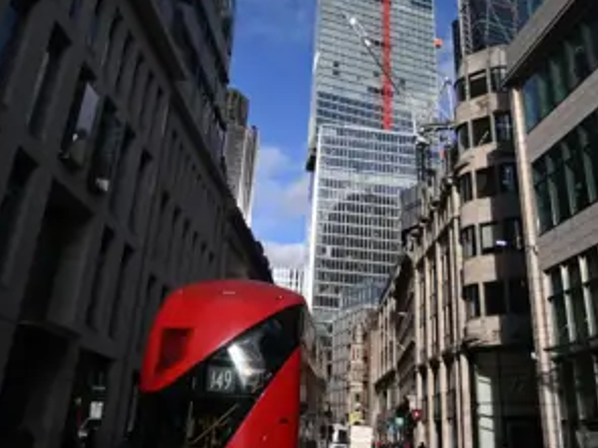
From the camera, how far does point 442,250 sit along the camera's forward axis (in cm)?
4075

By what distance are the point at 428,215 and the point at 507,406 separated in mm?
18150

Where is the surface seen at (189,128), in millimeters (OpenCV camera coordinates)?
(-8252, -7334, 45366)

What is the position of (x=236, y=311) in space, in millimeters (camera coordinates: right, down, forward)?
(-917, 1338, 8735)

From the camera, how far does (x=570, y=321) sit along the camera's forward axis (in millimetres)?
20302

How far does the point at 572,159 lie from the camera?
69.7ft

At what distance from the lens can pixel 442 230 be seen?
40.7 m

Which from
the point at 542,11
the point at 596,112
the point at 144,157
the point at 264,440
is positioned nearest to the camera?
the point at 264,440

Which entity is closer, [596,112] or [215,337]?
[215,337]

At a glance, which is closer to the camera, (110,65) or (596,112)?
(596,112)

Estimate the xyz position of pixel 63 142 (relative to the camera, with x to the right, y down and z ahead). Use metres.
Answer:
(-9.95, -3.45, 25.79)

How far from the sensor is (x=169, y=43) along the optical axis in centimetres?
3667

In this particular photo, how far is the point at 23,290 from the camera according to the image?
23359mm

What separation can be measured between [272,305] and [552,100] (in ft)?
63.6

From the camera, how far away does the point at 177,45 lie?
41.2m

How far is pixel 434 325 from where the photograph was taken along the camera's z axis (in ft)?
140

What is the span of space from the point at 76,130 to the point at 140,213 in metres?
10.4

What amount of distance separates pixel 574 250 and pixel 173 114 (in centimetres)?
3003

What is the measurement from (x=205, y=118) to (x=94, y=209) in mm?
23764

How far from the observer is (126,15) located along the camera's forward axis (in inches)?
1278

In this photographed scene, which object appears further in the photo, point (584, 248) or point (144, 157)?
point (144, 157)

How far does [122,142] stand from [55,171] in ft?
28.1

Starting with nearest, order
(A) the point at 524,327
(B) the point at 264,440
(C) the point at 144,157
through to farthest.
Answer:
(B) the point at 264,440 → (A) the point at 524,327 → (C) the point at 144,157
